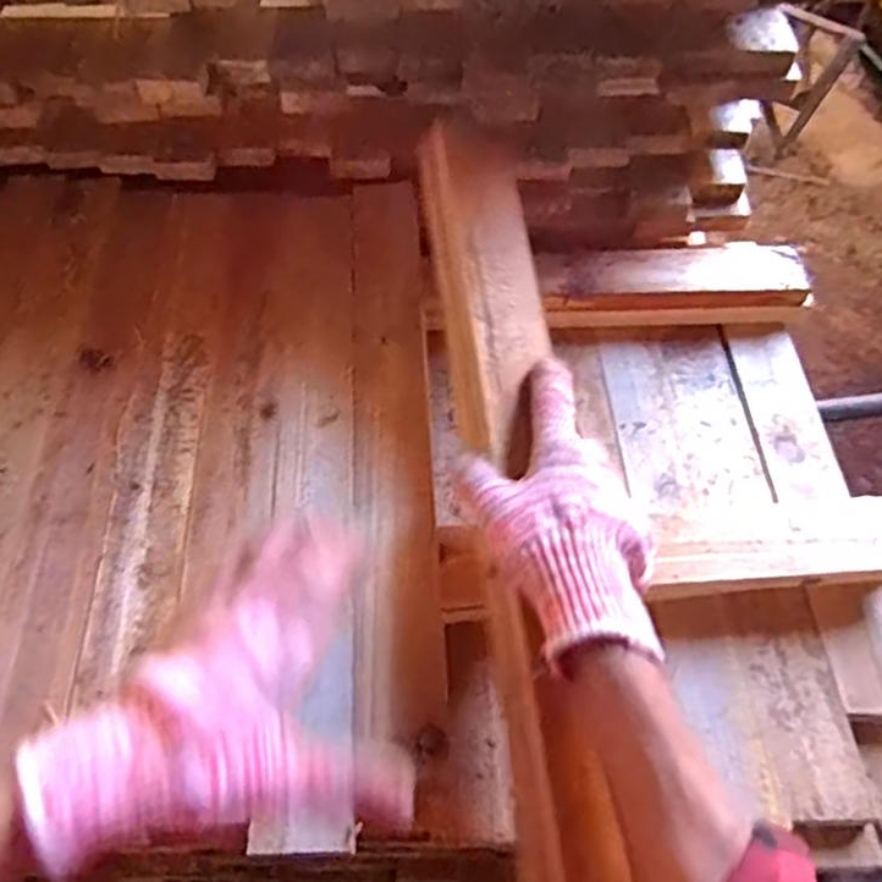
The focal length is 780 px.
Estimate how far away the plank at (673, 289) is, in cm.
65.7
